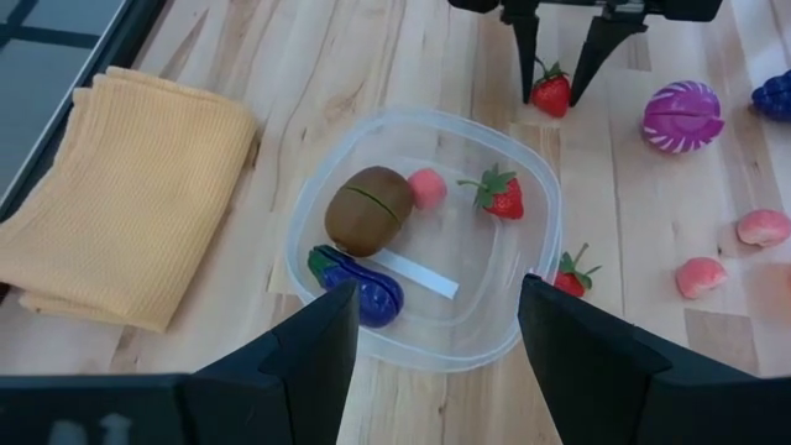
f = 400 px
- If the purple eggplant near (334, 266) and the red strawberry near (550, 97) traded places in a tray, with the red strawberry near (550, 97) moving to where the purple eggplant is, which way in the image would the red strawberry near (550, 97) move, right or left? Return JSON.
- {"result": "left"}
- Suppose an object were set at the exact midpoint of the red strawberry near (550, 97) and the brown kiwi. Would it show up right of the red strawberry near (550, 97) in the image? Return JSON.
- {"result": "no"}
